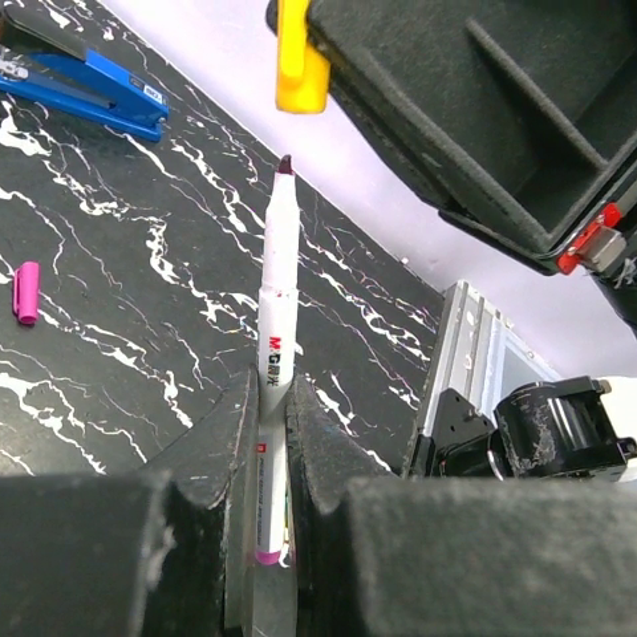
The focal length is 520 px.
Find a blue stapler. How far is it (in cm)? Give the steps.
Location: (118, 100)
Edge pixels: (65, 112), (88, 47)
Apparent size = √((88 - 65)² + (112 - 47)²) = 69 px
Physical size ≈ 5.6 cm
Depth = focal length · physical size / apparent size = 520 · 5.6 / 69 = 42.2 cm
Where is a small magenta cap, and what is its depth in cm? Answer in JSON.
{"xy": [27, 278], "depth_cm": 33.4}
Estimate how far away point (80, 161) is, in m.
0.425
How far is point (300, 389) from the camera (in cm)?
13.3
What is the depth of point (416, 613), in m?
0.030
